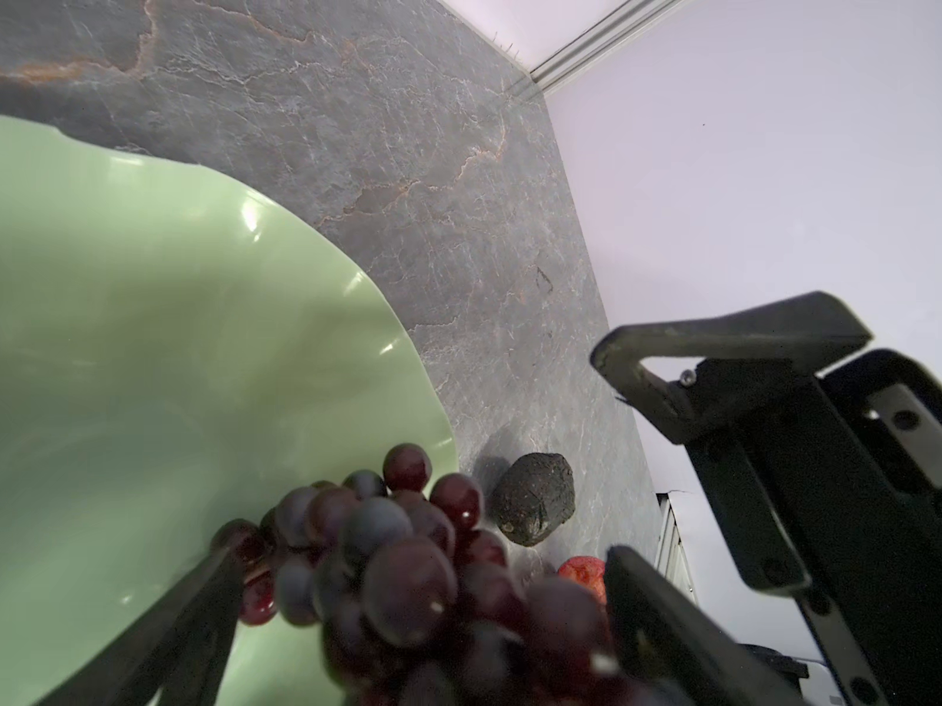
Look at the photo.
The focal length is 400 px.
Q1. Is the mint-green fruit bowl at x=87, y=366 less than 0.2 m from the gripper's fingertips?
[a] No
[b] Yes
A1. [b] Yes

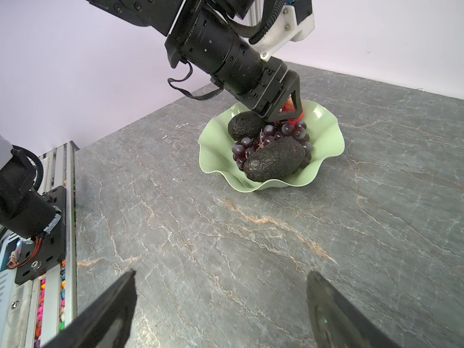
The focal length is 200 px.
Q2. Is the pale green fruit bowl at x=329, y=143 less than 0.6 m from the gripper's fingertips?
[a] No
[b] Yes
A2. [b] Yes

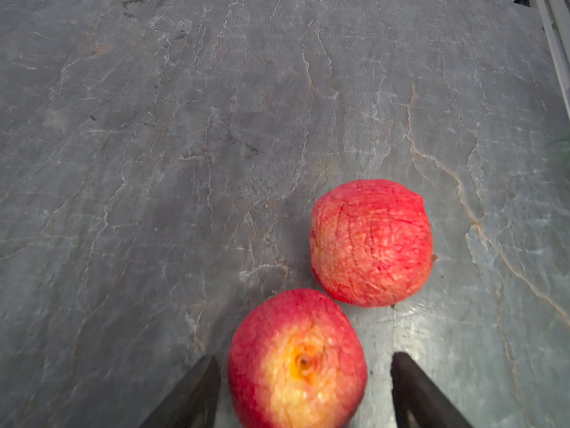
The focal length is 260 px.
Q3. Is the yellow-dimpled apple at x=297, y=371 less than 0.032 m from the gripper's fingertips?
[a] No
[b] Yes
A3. [b] Yes

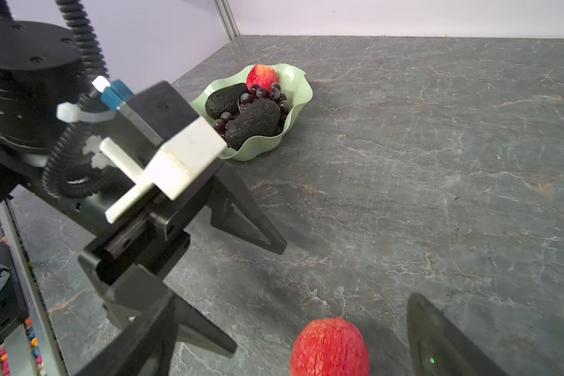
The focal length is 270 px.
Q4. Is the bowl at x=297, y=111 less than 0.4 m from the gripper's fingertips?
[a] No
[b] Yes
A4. [b] Yes

